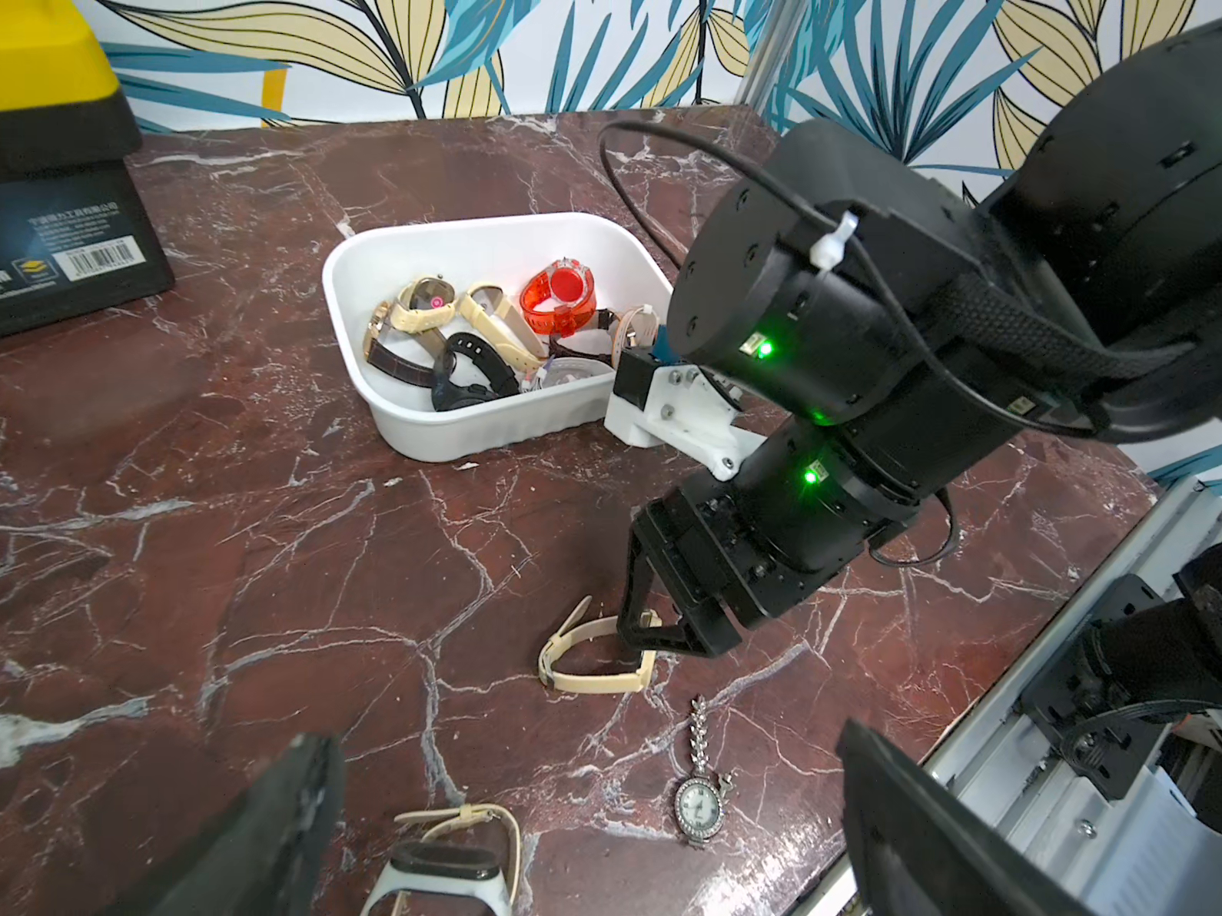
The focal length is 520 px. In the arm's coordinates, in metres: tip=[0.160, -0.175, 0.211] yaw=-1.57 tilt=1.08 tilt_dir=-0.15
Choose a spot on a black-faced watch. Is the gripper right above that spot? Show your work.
Black-faced watch: pixel (442, 866)
Going straight down, the gripper lands at: (487, 802)
Offset right in the picture ~ -0.019 m
Offset up in the picture ~ -0.022 m
Picture right, in the arm's axes = (cos(yaw), sin(yaw)) = (cos(-1.57), sin(-1.57)) = (0.001, -1.000)
Picture up, in the arm's axes = (-sin(yaw), cos(yaw)) = (1.000, 0.001)
Move = offset right * picture right + offset up * picture up = -0.019 * (0.001, -1.000) + (-0.022) * (1.000, 0.001) = (-0.022, 0.019) m
Goal = tip + move = (0.160, -0.175) + (-0.022, 0.019) = (0.138, -0.156) m
Length of the move = sqrt((-0.022)**2 + 0.019**2) = 0.029 m
Lined up (within 0.02 m)? 0.029 >= 0.02, so no
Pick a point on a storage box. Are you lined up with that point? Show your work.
Storage box: pixel (476, 432)
Going straight down, the gripper lands at: (487, 802)
Offset right in the picture ~ -0.028 m
Offset up in the picture ~ 0.185 m
Picture right, in the arm's axes = (cos(yaw), sin(yaw)) = (cos(-1.57), sin(-1.57)) = (0.001, -1.000)
Picture up, in the arm's axes = (-sin(yaw), cos(yaw)) = (1.000, 0.001)
Move = offset right * picture right + offset up * picture up = -0.028 * (0.001, -1.000) + 0.185 * (1.000, 0.001) = (0.185, 0.028) m
Goal = tip + move = (0.160, -0.175) + (0.185, 0.028) = (0.345, -0.147) m
Length of the move = sqrt(0.185**2 + 0.028**2) = 0.187 m
Lined up (within 0.02 m)? 0.187 >= 0.02, so no
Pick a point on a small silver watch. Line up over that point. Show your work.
Small silver watch: pixel (695, 804)
Going straight down, the gripper lands at: (487, 802)
Offset right in the picture ~ 0.111 m
Offset up in the picture ~ 0.000 m
Picture right, in the arm's axes = (cos(yaw), sin(yaw)) = (cos(-1.57), sin(-1.57)) = (0.001, -1.000)
Picture up, in the arm's axes = (-sin(yaw), cos(yaw)) = (1.000, 0.001)
Move = offset right * picture right + offset up * picture up = 0.111 * (0.001, -1.000) + 0.000 * (1.000, 0.001) = (0.000, -0.111) m
Goal = tip + move = (0.160, -0.175) + (0.000, -0.111) = (0.160, -0.286) m
Length of the move = sqrt(0.000**2 + (-0.111)**2) = 0.111 m
Lined up before the move (within 0.02 m)? 0.111 >= 0.02, so no
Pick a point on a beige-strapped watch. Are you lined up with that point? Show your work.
Beige-strapped watch: pixel (592, 666)
Going straight down, the gripper lands at: (487, 802)
Offset right in the picture ~ 0.057 m
Offset up in the picture ~ 0.066 m
Picture right, in the arm's axes = (cos(yaw), sin(yaw)) = (cos(-1.57), sin(-1.57)) = (0.001, -1.000)
Picture up, in the arm's axes = (-sin(yaw), cos(yaw)) = (1.000, 0.001)
Move = offset right * picture right + offset up * picture up = 0.057 * (0.001, -1.000) + 0.066 * (1.000, 0.001) = (0.066, -0.057) m
Goal = tip + move = (0.160, -0.175) + (0.066, -0.057) = (0.226, -0.232) m
Length of the move = sqrt(0.066**2 + (-0.057)**2) = 0.087 m
Lined up (within 0.02 m)? 0.087 >= 0.02, so no
